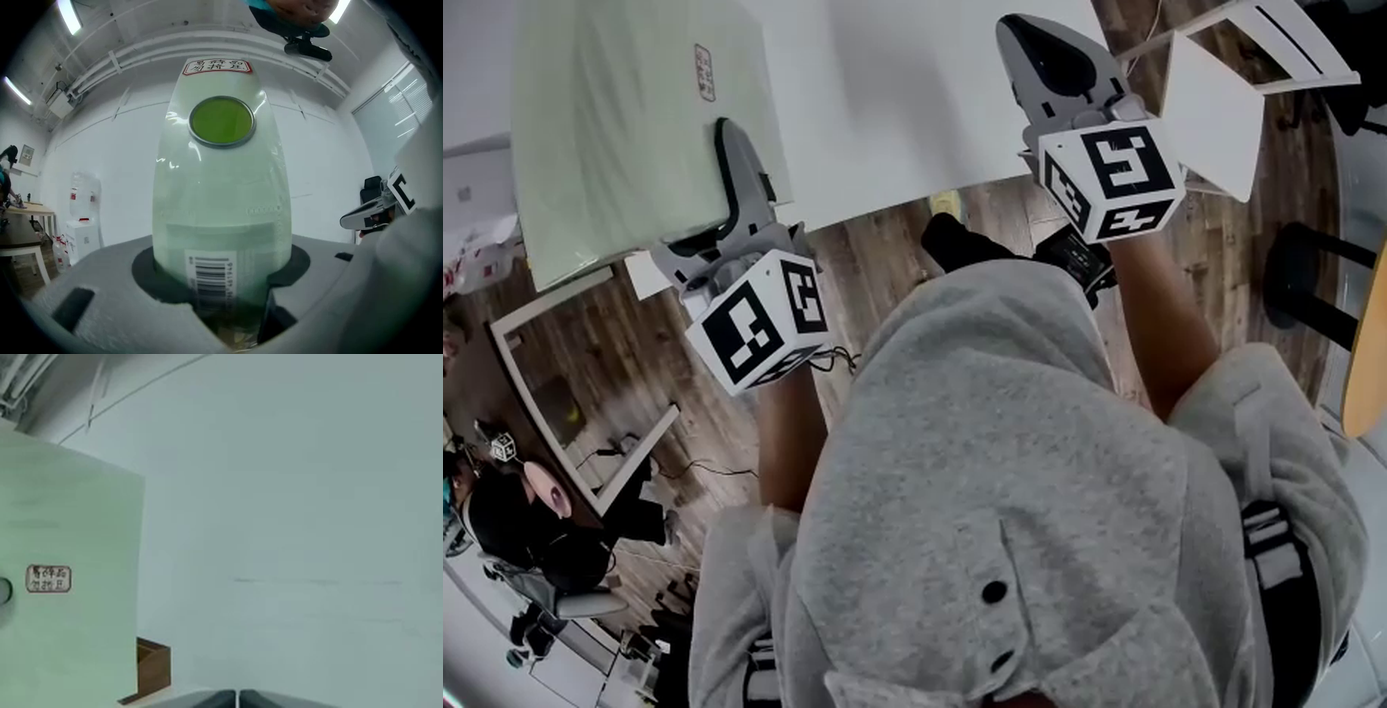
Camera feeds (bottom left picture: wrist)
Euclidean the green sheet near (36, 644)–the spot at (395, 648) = 783 millimetres
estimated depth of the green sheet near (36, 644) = 210 millimetres
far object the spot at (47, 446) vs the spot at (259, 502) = the spot at (259, 502)
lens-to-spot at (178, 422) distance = 1108 millimetres
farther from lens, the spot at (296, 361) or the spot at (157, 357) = the spot at (157, 357)
